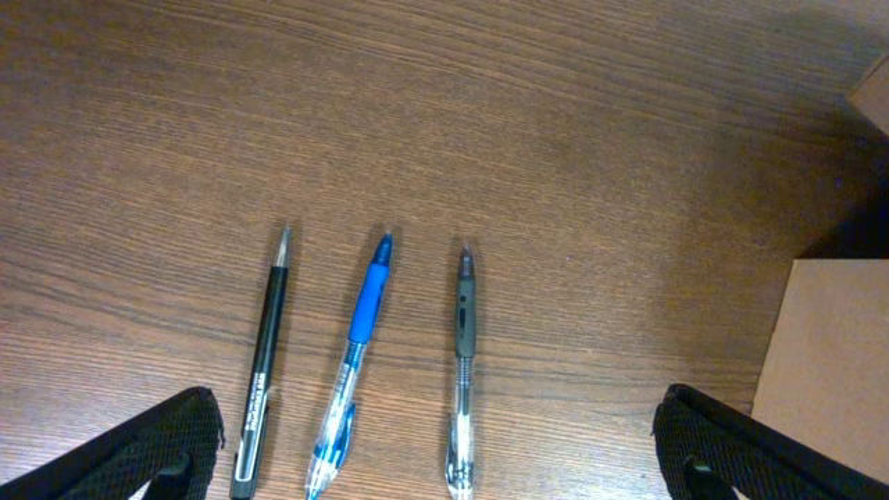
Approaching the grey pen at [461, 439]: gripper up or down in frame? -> Down
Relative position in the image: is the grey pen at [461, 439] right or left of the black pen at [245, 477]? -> Right
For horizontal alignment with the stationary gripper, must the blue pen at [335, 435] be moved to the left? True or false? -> False
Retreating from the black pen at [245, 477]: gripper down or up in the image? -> Up
